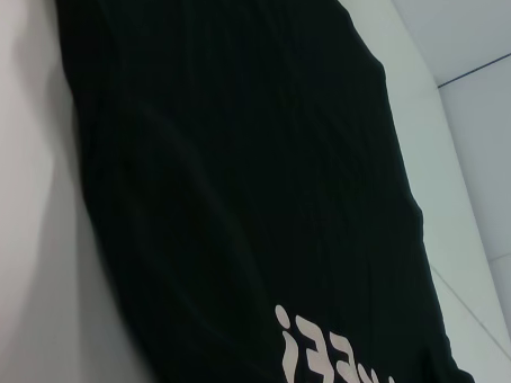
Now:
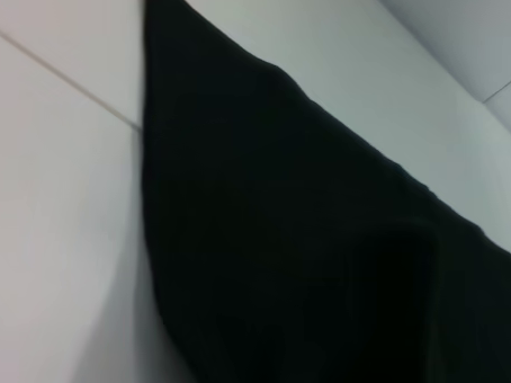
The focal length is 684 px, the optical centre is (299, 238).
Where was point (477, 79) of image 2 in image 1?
out of view
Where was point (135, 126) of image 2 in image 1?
out of view
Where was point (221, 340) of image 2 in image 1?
out of view
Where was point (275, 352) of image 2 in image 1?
[144, 23]
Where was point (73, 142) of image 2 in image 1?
out of view
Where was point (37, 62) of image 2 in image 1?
out of view
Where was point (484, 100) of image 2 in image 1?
out of view
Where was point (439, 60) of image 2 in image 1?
out of view
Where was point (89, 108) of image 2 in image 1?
out of view
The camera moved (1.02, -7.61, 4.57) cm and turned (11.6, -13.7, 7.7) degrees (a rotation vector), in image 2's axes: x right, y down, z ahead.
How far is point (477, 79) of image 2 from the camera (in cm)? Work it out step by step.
Same point in image 1: out of view, so can't triangulate
Depth ≈ 96.1 cm
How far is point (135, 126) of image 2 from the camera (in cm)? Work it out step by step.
Same point in image 1: out of view, so can't triangulate
Depth ≈ 32.5 cm
